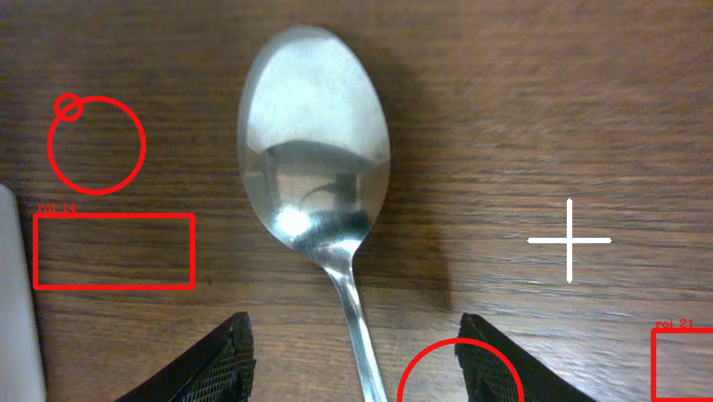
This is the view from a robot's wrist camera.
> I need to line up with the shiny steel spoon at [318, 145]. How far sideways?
Roughly 0.9 cm left.
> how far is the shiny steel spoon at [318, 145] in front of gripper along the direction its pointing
About 1.9 cm along the axis.
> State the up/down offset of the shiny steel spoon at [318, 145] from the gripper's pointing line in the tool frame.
4.5 cm up relative to the gripper axis.
